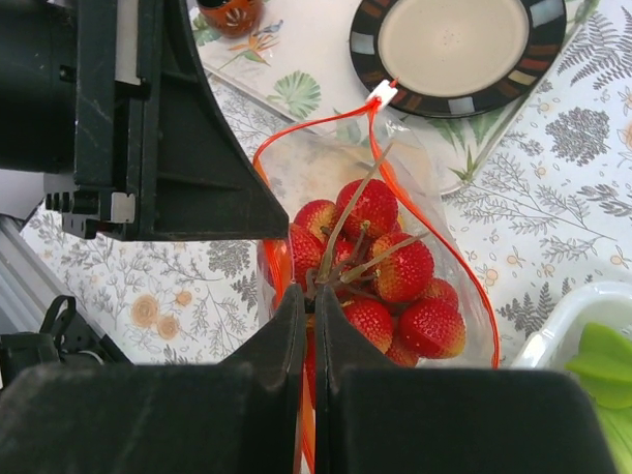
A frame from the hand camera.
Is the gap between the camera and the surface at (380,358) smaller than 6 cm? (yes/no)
no
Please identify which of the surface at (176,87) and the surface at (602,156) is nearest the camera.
the surface at (176,87)
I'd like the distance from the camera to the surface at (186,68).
15.4 cm
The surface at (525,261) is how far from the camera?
39.2 cm
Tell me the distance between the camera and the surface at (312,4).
53.7 cm
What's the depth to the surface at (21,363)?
37.0 cm
